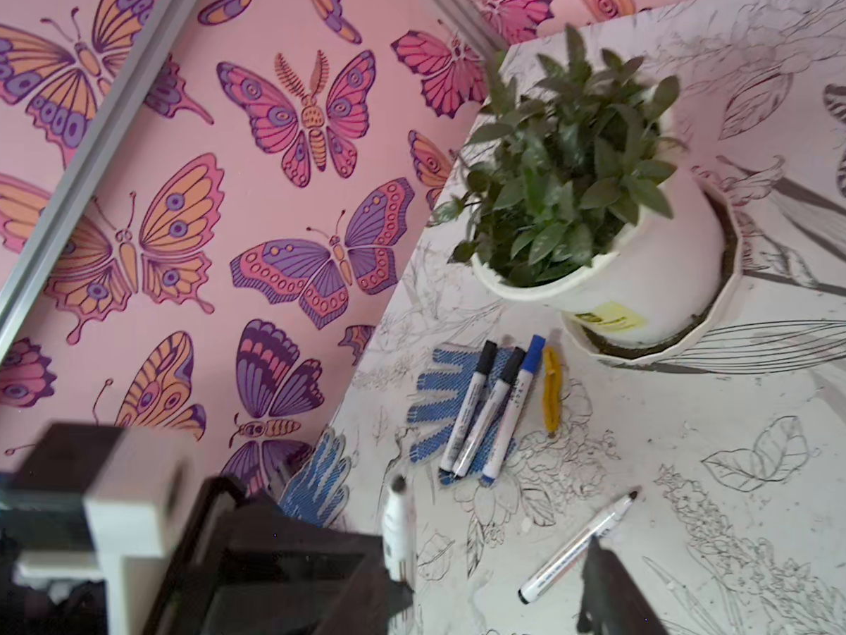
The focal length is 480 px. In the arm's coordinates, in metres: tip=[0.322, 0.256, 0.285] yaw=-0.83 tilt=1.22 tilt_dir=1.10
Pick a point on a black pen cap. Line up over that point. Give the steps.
Black pen cap: at (518, 352)
Going straight down, the gripper lands at: (824, 627)
Offset right in the image ≈ -0.175 m
Offset up in the image ≈ 0.219 m
Image right, in the arm's axes = (cos(yaw), sin(yaw)) = (cos(-0.83), sin(-0.83)) = (0.675, -0.738)
Image up, in the arm's axes = (-sin(yaw), cos(yaw)) = (0.738, 0.675)
Move = offset right × image right + offset up × image up = -0.175 × (0.675, -0.738) + 0.219 × (0.738, 0.675) = (0.043, 0.277) m
New position = tip + move = (0.322, 0.256) + (0.043, 0.277) = (0.365, 0.533) m
Distance to move = √(0.043² + 0.277²) = 0.280 m
Already lined up (within 0.02 m)? 0.280 ≥ 0.02, so no
